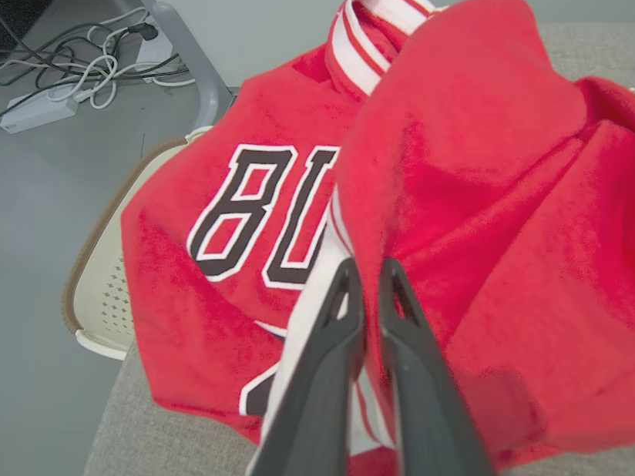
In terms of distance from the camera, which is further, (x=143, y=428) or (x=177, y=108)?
(x=177, y=108)

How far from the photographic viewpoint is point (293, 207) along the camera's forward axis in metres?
0.14

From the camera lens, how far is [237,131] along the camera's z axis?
0.539 feet

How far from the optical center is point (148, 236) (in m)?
0.16

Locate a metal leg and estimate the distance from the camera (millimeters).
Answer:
(187, 46), 661 millimeters

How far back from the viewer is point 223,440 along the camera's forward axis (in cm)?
15.4

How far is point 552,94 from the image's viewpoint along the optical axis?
0.11 meters

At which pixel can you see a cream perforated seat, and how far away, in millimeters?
[95, 301], 520 millimeters

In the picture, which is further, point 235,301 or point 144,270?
point 144,270

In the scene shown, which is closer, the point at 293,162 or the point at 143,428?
the point at 293,162

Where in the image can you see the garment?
(542, 256)

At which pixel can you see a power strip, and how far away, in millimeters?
(41, 102), 1018 millimeters

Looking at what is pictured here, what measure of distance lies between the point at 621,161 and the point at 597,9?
1.525ft

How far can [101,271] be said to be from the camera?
0.54 metres

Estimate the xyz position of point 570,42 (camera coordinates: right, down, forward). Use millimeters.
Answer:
(136, -107, 185)

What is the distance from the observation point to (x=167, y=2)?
0.60 m

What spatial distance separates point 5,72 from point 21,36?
152mm

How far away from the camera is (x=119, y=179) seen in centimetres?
85.8

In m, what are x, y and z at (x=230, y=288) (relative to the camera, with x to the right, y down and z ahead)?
(-0.029, 0.017, 0.136)

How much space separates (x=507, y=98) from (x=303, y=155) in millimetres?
76

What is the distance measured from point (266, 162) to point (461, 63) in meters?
0.08
